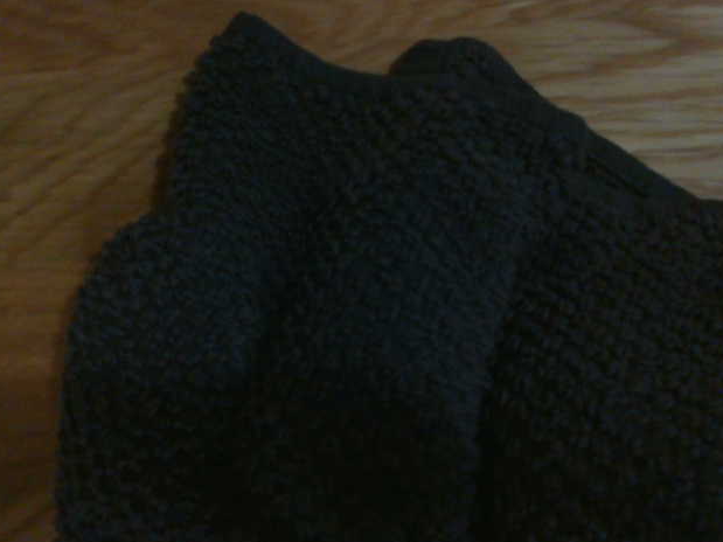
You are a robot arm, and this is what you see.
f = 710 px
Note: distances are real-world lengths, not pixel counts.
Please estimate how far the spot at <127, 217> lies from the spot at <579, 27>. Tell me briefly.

Estimated: 12.0 cm.

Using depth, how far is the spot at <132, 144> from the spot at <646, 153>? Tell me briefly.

Roughly 12.3 cm in a straight line.

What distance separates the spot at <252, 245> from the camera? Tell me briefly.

About 15.2 cm from the camera.

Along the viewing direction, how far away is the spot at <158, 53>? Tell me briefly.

17.4 cm from the camera.

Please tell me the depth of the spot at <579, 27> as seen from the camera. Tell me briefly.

I'd estimate 17.9 cm.

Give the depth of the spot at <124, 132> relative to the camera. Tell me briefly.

I'd say 17.0 cm.

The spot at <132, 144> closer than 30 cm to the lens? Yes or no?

yes

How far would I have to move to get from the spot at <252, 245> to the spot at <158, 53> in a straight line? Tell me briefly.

5.9 cm or so.

